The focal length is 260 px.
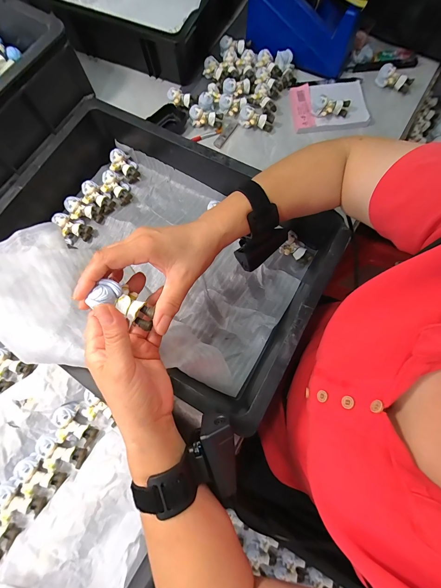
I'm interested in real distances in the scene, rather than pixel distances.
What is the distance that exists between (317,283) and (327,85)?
14.60 inches

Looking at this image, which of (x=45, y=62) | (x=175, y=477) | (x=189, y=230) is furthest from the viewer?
(x=45, y=62)

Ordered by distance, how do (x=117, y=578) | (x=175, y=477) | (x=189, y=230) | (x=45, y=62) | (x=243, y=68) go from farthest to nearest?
1. (x=243, y=68)
2. (x=45, y=62)
3. (x=117, y=578)
4. (x=189, y=230)
5. (x=175, y=477)

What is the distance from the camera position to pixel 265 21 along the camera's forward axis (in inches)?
17.48

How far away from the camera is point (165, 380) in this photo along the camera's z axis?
0.247m

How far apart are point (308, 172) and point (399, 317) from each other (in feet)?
0.577

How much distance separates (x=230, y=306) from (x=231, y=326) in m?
0.031

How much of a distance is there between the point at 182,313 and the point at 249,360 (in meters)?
0.121

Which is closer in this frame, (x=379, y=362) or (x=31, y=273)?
(x=379, y=362)

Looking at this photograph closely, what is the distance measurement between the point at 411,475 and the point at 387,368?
0.076m

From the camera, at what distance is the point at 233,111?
0.464m

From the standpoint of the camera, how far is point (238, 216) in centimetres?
27.7

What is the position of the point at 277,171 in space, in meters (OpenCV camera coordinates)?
(0.064, -0.137, 0.290)

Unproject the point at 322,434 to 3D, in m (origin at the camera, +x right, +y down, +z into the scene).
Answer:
(0.095, 0.131, 0.242)

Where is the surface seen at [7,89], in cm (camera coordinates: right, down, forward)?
(-31.6, -30.3, 38.2)

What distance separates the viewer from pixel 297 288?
0.396 m

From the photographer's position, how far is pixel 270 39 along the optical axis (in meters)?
0.474

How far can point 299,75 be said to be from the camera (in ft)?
1.498

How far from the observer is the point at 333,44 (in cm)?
41.7

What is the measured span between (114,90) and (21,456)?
0.644 meters

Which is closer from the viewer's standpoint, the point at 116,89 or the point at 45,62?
the point at 45,62

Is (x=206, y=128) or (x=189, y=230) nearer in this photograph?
(x=189, y=230)

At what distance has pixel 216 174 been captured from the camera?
394 millimetres
